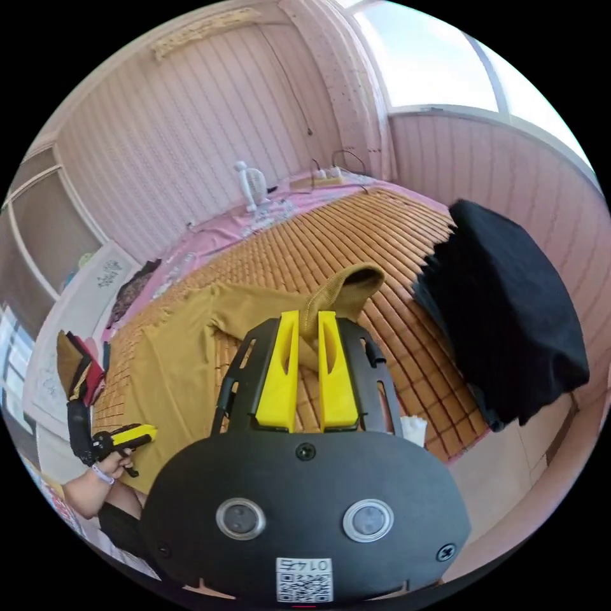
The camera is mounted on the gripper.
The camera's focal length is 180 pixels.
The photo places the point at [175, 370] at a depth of forty-one centimetres.
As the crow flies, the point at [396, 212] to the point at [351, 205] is twenty-one centimetres.
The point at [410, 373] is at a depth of twenty-five centimetres.
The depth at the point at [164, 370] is forty-two centimetres.
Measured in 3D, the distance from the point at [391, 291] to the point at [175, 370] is fifty-nine centimetres.
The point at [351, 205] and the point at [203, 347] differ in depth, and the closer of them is the point at [203, 347].
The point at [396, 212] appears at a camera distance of fifty-four centimetres.
